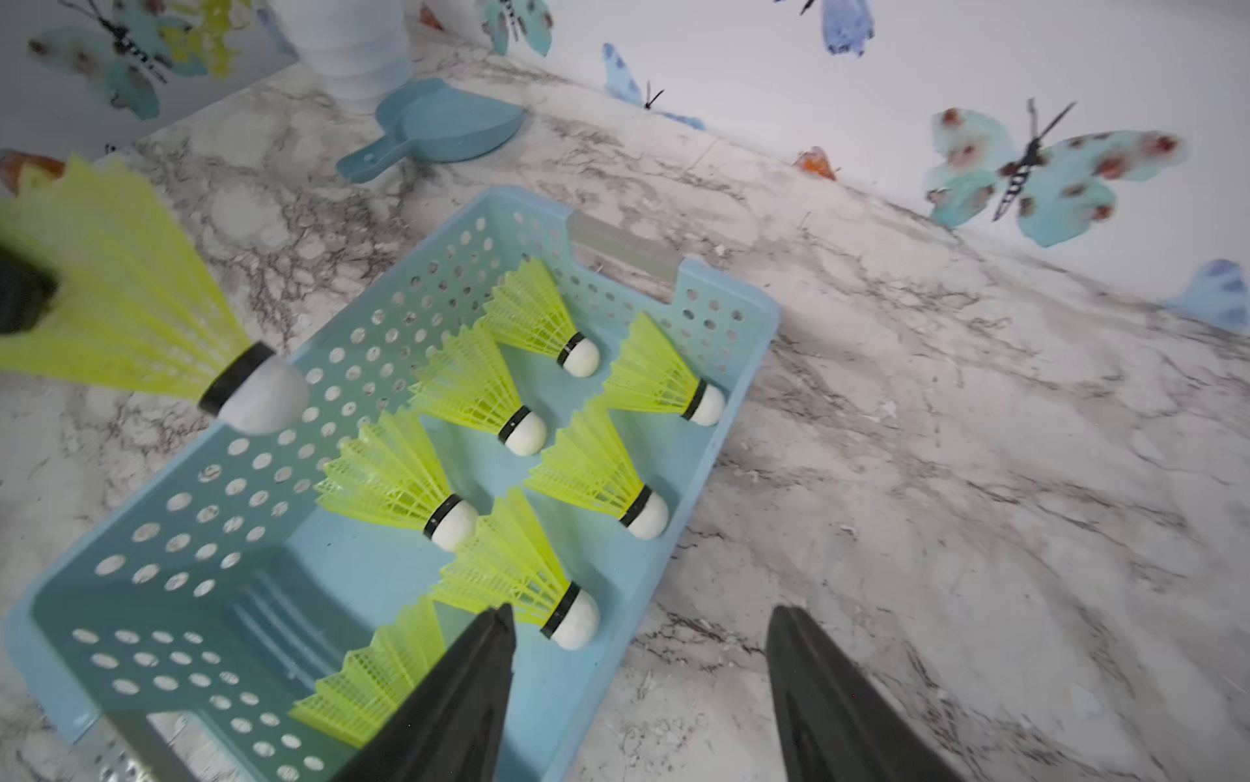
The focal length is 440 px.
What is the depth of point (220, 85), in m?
0.533
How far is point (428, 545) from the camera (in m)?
0.254
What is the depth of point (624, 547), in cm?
25.5
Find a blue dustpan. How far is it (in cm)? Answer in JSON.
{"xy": [440, 123], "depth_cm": 46.8}
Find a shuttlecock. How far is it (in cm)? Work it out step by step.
Position in the image: (505, 568)
Opposite edges: (470, 539), (594, 634)
Span in the image = sqrt((594 - 470)^2 + (634 - 539)^2) = 156 px
True span ≈ 7.5 cm
Distance from the camera = focal length * true span / span in the image = 440 * 7.5 / 156 = 21.2 cm
